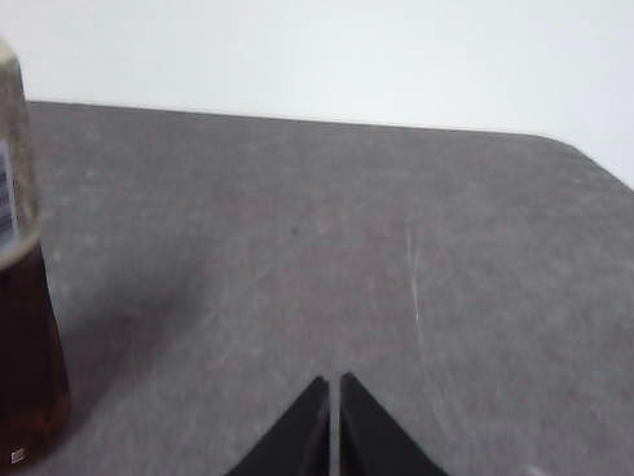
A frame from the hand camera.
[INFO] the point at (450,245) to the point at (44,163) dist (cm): 35.3
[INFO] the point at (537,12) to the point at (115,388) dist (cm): 60.4
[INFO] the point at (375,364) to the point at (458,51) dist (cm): 46.9
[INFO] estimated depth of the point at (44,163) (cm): 51.4
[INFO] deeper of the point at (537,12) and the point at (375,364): point at (537,12)
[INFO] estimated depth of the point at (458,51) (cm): 67.9
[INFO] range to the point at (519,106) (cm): 71.2
